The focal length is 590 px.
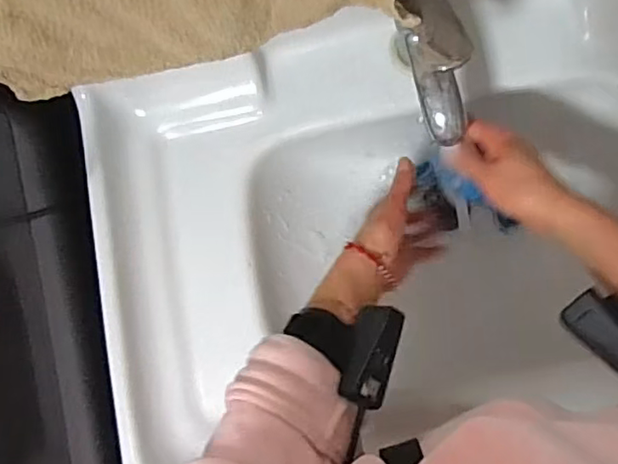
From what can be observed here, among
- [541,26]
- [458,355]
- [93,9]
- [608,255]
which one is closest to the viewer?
[93,9]

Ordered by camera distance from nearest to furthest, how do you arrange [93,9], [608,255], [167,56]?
[93,9] < [608,255] < [167,56]

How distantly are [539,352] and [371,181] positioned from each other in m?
0.27

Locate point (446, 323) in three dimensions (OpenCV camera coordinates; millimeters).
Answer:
(156, 101, 661)

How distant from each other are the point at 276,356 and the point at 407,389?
0.27 meters

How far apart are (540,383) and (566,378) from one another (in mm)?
28

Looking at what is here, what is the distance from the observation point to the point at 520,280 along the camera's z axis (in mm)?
657

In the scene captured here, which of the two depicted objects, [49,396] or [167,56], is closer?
[167,56]

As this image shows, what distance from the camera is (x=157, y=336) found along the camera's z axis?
63.4 cm

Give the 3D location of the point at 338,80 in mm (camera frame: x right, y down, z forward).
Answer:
(34, -168, 641)

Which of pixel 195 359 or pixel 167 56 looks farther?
pixel 195 359

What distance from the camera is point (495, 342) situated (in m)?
0.65

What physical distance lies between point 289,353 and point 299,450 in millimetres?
64

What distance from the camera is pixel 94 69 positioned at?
450 mm

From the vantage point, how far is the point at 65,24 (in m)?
0.39

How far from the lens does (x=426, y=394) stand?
64.0cm

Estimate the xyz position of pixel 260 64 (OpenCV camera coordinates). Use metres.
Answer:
(-0.050, -0.178, 0.617)

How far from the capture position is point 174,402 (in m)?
0.63

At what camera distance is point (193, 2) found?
370mm

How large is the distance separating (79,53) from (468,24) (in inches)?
15.21

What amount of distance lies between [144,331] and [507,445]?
1.298 feet

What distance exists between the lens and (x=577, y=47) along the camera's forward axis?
57.5 cm

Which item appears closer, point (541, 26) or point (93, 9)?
point (93, 9)
